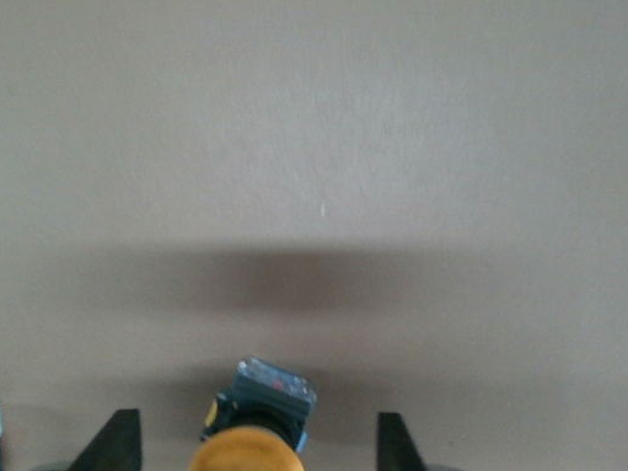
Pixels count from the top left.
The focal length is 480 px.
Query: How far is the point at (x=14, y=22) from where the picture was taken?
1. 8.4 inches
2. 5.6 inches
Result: 1
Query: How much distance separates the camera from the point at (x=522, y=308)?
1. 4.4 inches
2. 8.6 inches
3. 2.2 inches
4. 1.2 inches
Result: 2
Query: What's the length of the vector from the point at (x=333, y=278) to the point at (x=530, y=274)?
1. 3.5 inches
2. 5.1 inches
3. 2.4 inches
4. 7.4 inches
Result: 1
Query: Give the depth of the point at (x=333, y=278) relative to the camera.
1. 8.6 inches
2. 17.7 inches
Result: 1
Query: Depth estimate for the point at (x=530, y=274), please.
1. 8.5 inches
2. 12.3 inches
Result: 1
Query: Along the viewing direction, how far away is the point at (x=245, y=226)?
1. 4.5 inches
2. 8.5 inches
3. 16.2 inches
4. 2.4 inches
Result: 2
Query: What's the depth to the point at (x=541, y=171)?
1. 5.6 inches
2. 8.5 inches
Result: 2
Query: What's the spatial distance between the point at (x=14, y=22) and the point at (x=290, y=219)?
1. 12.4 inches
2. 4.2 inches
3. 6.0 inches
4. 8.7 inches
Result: 3
